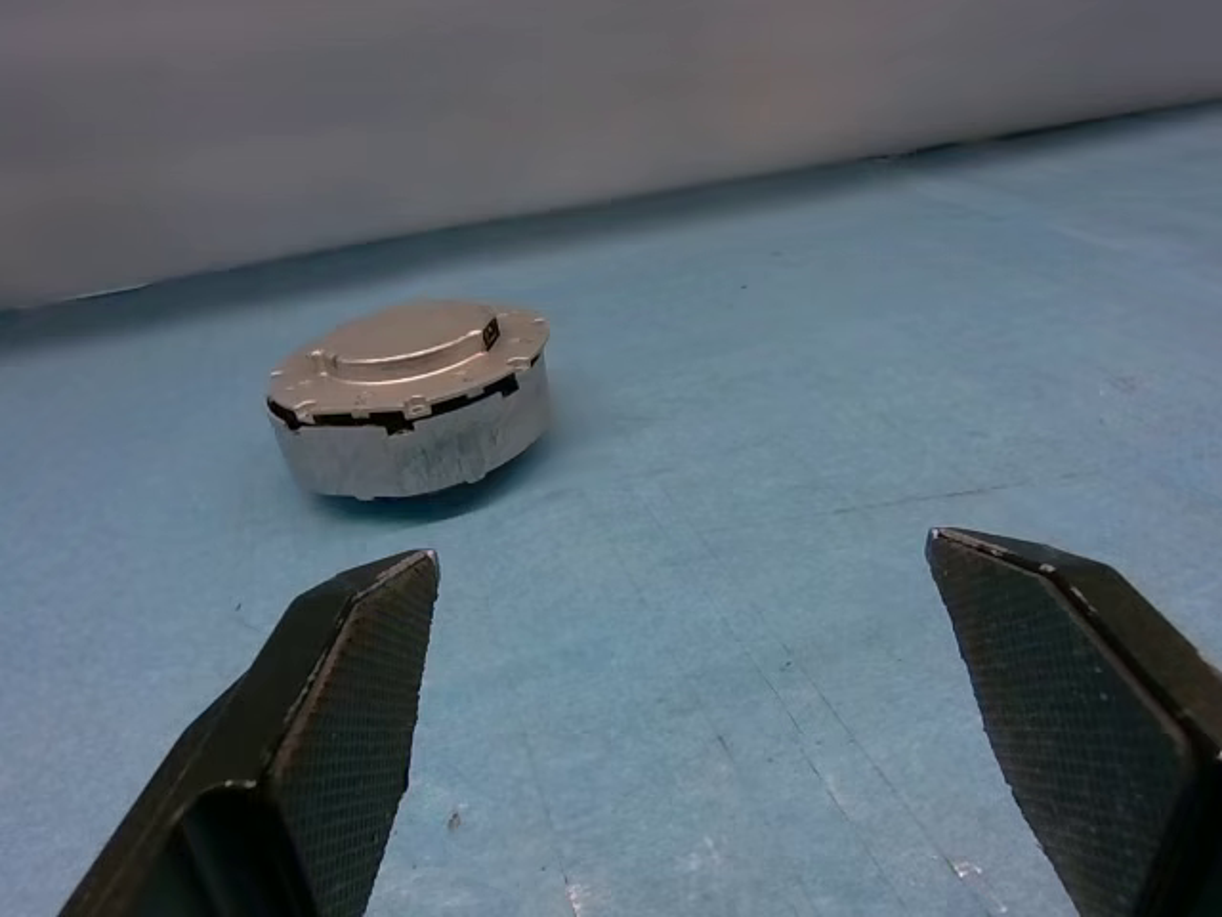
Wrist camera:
- width of the round grey metal motor housing: 85 millimeters
